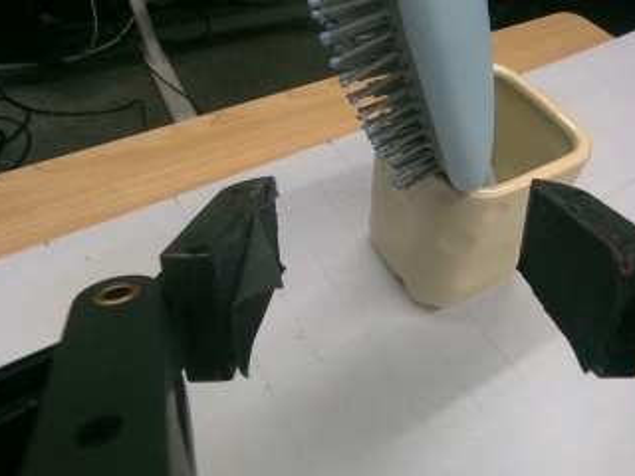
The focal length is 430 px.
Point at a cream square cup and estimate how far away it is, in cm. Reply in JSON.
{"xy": [455, 246], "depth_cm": 20.0}
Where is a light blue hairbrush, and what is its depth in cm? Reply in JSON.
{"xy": [435, 90], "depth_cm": 11.7}
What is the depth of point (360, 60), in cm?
11.6
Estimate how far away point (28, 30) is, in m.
1.186
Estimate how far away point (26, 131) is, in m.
1.236
